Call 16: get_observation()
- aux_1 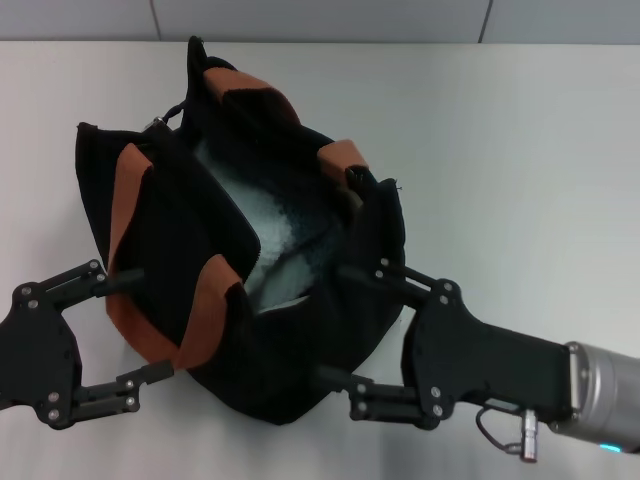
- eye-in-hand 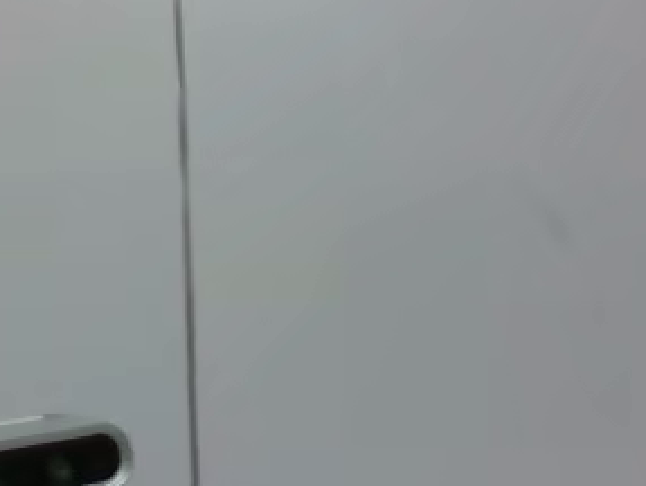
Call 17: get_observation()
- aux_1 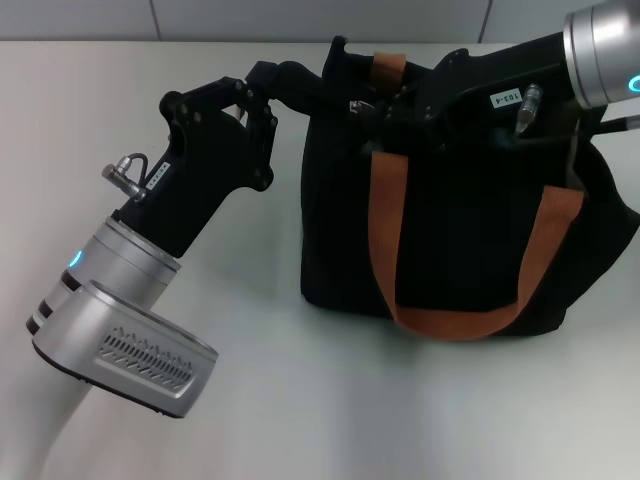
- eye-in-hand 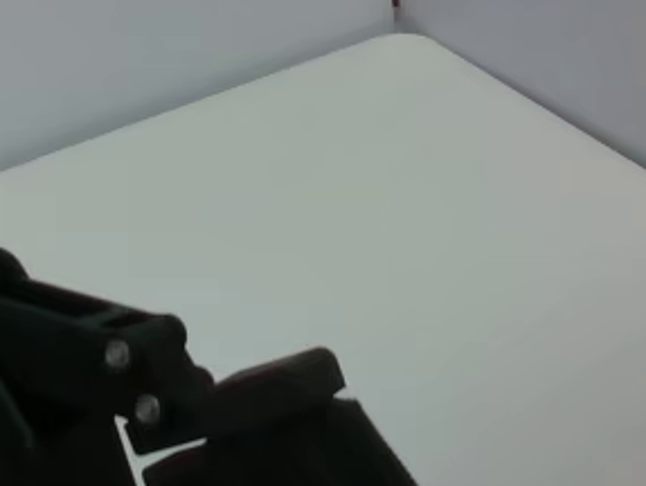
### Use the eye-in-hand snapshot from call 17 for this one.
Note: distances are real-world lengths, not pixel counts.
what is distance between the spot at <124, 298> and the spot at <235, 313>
0.06 m

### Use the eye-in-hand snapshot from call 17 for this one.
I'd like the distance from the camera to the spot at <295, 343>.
0.61 m

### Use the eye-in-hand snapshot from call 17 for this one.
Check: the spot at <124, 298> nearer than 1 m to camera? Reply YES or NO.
YES

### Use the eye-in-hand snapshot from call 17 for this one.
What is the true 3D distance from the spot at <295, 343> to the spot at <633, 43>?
0.22 m

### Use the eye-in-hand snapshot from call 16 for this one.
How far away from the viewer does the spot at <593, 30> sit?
0.88 m

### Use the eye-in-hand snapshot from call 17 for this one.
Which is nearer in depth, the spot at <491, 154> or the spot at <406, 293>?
The spot at <406, 293>

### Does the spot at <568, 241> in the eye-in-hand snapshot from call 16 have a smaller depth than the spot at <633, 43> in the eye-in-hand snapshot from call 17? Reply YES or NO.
NO

